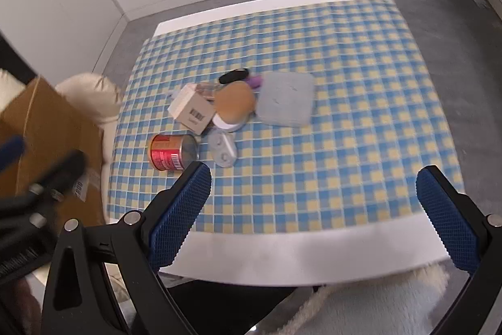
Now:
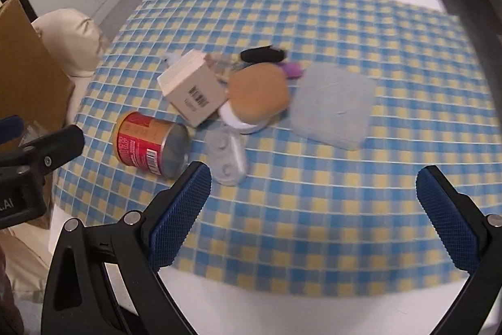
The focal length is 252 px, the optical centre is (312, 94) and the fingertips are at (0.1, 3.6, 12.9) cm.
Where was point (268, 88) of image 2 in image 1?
[239, 99]
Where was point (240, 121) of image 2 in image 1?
[227, 124]
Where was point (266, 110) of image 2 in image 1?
[240, 114]
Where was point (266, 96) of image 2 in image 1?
[239, 105]
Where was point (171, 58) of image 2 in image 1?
[173, 93]
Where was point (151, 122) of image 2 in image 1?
[170, 137]
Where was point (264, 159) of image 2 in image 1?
[247, 145]
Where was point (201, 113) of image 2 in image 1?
[201, 125]
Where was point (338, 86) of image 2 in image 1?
[288, 85]
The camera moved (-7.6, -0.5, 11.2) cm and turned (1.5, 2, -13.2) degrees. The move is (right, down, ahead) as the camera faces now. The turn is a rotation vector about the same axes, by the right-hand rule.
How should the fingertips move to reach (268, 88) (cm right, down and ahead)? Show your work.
In image 1: (239, 99)
Lens distortion: too large to triangulate
Estimated depth ≈ 24.3 cm
Right of the camera = (x - centre x) · depth / focal length = (268 - 312) · 24.3 / 252 = -4.2 cm
Down from the camera = (y - centre y) · depth / focal length = (88 - 94) · 24.3 / 252 = -0.6 cm
From the fingertips = (right, down, depth) - fingertips = (-4.2, -0.6, 24.3) - (0.1, 3.6, 12.9) = (-4.3, -4.2, 11.4) cm
Between the fingers? no
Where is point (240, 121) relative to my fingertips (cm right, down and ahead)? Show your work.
In image 1: (227, 124)
Lens distortion: too large to triangulate
Estimated depth ≈ 24.2 cm
Right of the camera ≈ -7.1 cm
Down from the camera ≈ 2.6 cm
From the fingertips = (right, down, depth) - fingertips = (-7.1, 2.6, 24.2) - (0.1, 3.6, 12.9) = (-7.2, -1.0, 11.3) cm
Between the fingers? no
